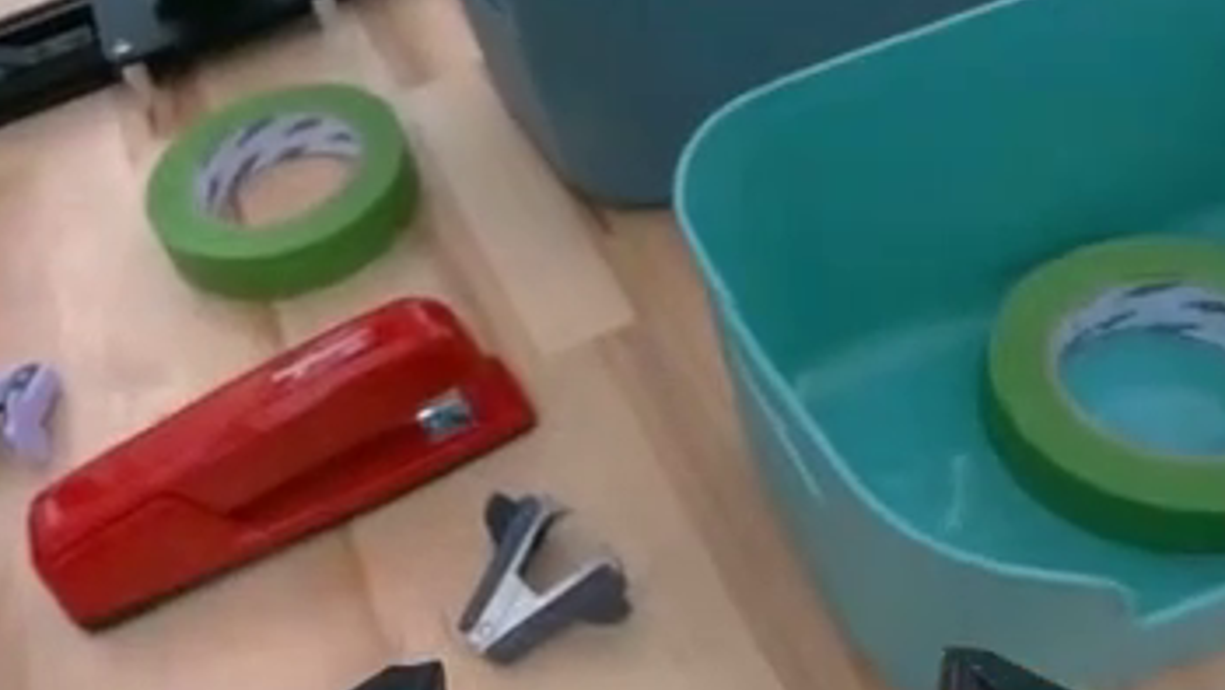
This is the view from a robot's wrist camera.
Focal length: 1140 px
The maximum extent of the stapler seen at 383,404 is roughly 16.8 centimeters.
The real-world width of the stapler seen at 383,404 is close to 6.1 centimeters.
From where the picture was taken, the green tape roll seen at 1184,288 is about 39.9 centimeters away.
